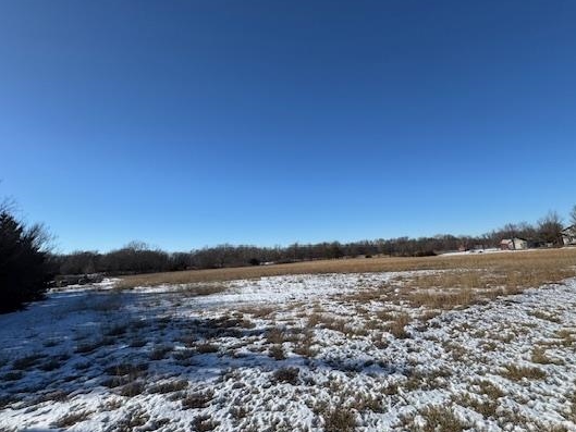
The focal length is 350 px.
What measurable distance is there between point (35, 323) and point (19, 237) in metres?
15.5

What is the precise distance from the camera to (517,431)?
511cm

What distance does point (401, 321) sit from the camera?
12.1 meters

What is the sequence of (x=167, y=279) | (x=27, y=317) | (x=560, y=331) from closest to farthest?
(x=560, y=331) < (x=27, y=317) < (x=167, y=279)

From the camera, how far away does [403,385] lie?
6891mm

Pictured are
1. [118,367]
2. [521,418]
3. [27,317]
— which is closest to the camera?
[521,418]

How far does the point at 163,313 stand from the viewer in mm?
16659

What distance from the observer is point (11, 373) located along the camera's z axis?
8.34 metres

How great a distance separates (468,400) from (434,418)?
38.0 inches

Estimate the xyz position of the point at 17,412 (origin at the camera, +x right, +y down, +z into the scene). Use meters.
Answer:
(-4.80, 3.50, 6.15)

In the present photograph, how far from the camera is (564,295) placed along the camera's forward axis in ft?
54.3

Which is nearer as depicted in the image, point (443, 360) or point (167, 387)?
point (167, 387)

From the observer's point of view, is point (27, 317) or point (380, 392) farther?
point (27, 317)

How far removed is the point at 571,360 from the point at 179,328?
1148cm

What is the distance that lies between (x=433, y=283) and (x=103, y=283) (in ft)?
143

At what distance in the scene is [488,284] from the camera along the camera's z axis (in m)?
21.4

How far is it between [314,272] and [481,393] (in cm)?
3788

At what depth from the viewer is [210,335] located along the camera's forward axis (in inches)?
452

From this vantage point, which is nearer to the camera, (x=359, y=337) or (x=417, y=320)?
(x=359, y=337)

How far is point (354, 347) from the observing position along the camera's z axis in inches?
372

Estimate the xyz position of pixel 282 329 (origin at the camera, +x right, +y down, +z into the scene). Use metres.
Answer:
(-0.20, 3.80, 11.80)

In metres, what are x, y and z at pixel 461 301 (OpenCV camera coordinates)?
(7.54, 3.76, 15.55)

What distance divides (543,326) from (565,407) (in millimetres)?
6292
